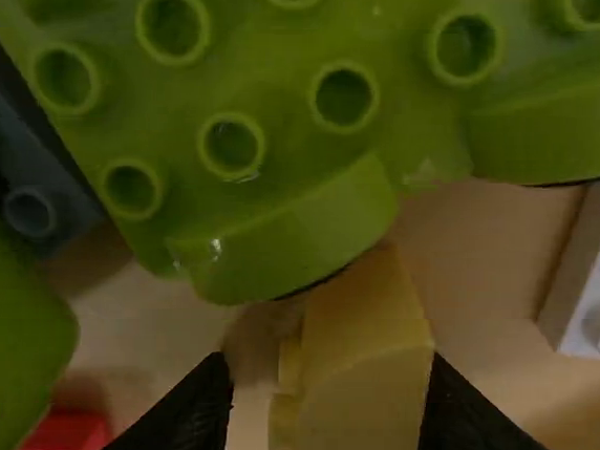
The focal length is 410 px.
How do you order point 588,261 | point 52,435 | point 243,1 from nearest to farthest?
point 243,1 → point 588,261 → point 52,435

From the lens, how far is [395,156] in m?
0.057

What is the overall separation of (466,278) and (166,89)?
7.0cm

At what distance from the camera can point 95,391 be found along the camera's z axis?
10.6cm

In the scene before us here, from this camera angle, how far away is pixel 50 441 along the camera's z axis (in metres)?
0.096

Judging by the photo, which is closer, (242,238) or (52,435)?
(242,238)

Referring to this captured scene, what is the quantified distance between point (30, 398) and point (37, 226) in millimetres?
28

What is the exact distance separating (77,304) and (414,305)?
0.254 feet

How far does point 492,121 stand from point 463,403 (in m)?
0.045

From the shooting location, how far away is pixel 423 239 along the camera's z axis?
8.5cm

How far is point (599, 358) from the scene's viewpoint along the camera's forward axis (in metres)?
0.082

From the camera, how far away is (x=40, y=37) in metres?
0.052

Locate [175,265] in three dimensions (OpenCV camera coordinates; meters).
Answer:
(-0.019, 0.006, 0.063)

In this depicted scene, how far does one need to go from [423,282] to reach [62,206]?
0.071 meters

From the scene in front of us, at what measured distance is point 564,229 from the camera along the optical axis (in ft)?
0.267

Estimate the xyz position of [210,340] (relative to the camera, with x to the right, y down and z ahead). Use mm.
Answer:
(-21, 27, 98)

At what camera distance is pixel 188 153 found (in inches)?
2.23

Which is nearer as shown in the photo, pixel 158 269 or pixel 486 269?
pixel 158 269

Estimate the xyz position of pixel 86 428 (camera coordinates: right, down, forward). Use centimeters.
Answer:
(-5.1, 4.8, 9.9)

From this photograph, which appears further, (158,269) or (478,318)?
(478,318)

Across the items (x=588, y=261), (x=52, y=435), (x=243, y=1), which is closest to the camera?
(x=243, y=1)

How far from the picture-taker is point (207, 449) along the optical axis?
0.079m

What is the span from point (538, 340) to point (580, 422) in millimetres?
27
